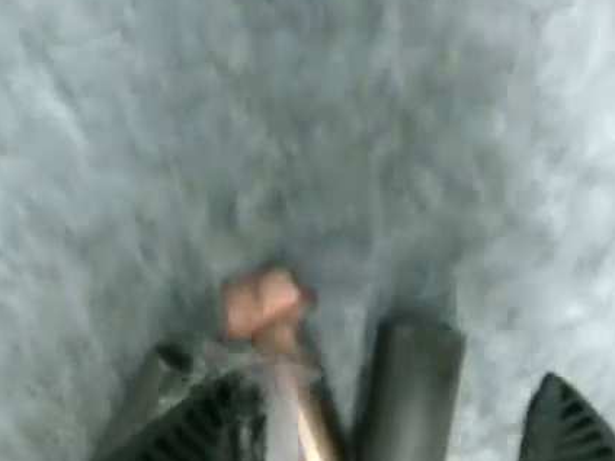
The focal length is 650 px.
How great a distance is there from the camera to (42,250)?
0.431 ft

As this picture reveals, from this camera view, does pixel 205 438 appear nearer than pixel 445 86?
Yes

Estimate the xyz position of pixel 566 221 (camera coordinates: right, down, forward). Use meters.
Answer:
(0.054, -0.002, 0.136)

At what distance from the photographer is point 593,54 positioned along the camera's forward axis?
0.439 ft

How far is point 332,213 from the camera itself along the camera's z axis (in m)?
0.134

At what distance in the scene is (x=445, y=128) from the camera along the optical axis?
134mm

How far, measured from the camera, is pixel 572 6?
0.437ft

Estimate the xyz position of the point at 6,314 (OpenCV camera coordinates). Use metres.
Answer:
(-0.060, 0.017, 0.132)

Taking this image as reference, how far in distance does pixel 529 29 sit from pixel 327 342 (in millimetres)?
75

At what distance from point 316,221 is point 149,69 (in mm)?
44

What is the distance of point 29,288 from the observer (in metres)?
0.132

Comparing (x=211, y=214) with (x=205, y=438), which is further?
(x=211, y=214)

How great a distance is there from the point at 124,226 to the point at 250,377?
0.041 m

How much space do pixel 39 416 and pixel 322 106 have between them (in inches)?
3.35

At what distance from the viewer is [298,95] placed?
13.2 cm

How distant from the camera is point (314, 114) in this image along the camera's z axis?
5.21 inches

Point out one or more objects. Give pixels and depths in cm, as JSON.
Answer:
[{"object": "dark sleeve", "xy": [410, 410], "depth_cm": 12.6}, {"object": "copper bolt", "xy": [301, 407], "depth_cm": 12.9}]
